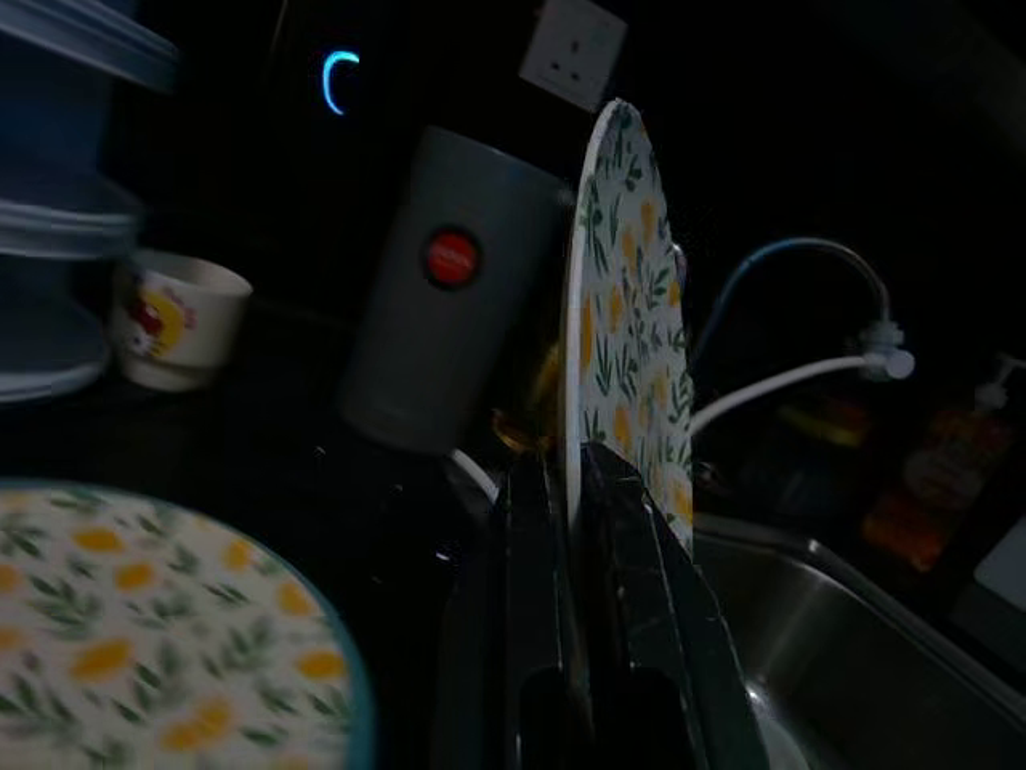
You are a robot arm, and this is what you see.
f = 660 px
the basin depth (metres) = 0.730
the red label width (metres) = 0.037
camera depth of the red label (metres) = 0.469
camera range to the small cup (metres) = 0.428
